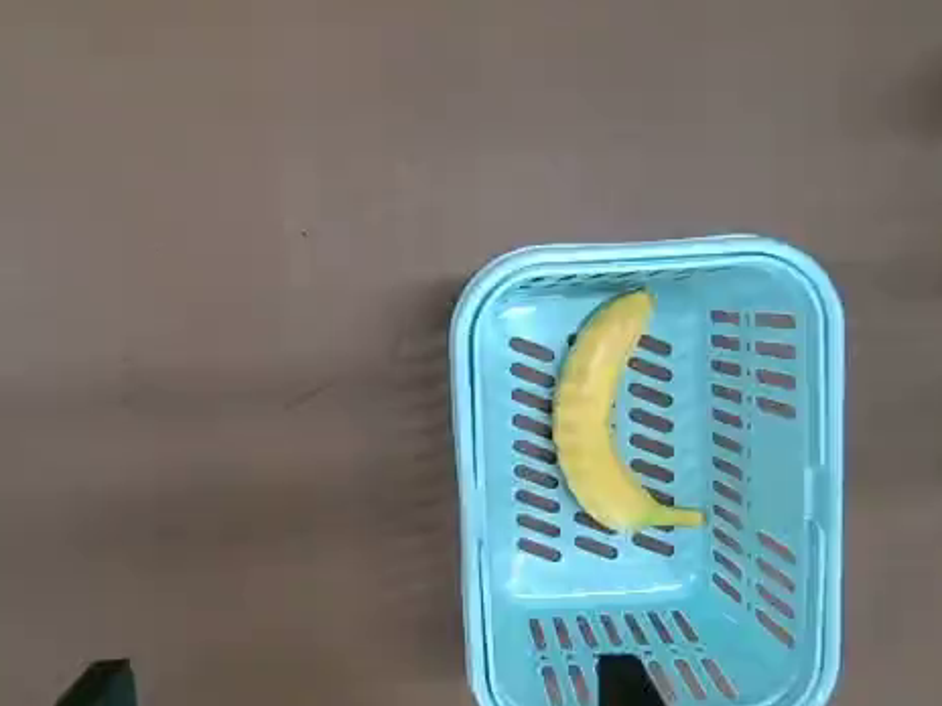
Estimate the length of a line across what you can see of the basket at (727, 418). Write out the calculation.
True size ≈ 19.4 cm
Opposite edges: (461, 503), (841, 485)
Apparent size = √((841 − 461)² + (503 − 485)²) = 380 px
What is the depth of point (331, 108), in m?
0.523
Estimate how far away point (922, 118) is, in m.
0.516
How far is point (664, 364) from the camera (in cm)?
53.7
